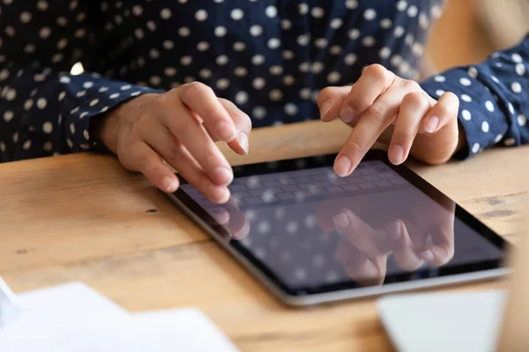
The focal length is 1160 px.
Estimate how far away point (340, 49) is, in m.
1.277
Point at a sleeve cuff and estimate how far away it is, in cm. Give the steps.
Location: (93, 106)
Edges: (65, 135), (117, 81)
Size in pixels = √((117 - 65)² + (135 - 81)²) = 75 px
Real size ≈ 7.1 cm
Distance from the camera = focal length · real size / size in pixels = 1160 · 7.1 / 75 = 109.8 cm
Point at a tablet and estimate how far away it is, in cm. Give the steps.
Location: (343, 230)
Edges: (168, 195), (504, 248)
Size in pixels = √((504 - 168)² + (248 - 195)²) = 340 px
Real size ≈ 25.4 cm
Distance from the camera = focal length · real size / size in pixels = 1160 · 25.4 / 340 = 86.7 cm
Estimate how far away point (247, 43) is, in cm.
123.1
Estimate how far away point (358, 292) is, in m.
0.780
